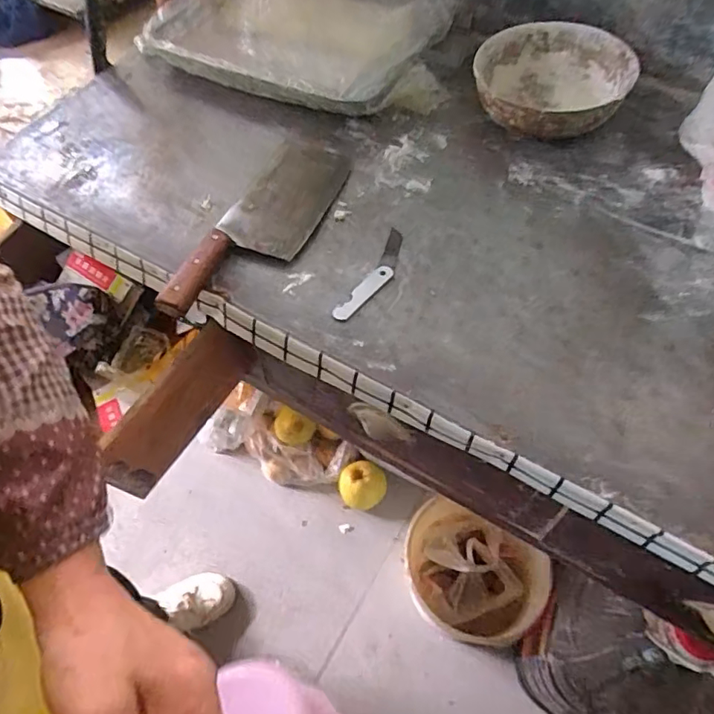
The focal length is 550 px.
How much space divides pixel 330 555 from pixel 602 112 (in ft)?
3.294

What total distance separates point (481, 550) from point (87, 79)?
3.263 feet

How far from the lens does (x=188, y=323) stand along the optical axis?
759mm

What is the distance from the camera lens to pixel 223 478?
1.352m

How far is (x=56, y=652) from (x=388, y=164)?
607 millimetres

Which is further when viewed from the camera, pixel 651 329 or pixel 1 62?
pixel 1 62

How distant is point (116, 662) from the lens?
257 mm

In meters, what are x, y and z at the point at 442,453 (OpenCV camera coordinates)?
(0.093, 0.106, 0.599)

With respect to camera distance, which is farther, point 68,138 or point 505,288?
point 68,138

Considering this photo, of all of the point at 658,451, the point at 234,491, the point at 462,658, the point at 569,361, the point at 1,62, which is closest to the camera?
the point at 658,451

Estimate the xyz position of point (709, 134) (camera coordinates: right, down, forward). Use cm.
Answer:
(41.6, -26.3, 64.5)

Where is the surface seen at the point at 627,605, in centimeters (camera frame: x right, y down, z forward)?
(39.1, 36.0, 79.1)

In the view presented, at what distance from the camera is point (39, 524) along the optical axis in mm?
279

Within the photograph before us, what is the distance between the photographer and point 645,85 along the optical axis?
0.766 meters

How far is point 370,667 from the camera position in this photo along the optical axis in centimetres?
111.6

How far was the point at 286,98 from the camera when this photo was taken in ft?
2.427

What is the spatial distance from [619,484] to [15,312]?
468 mm

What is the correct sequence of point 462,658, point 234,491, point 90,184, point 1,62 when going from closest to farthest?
point 90,184 → point 1,62 → point 462,658 → point 234,491

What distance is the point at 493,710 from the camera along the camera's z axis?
104.7 cm

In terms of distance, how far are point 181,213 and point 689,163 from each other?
61.5 cm

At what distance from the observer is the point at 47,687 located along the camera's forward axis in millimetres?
247

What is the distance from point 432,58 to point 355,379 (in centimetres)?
52.6

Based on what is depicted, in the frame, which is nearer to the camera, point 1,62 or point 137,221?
point 137,221
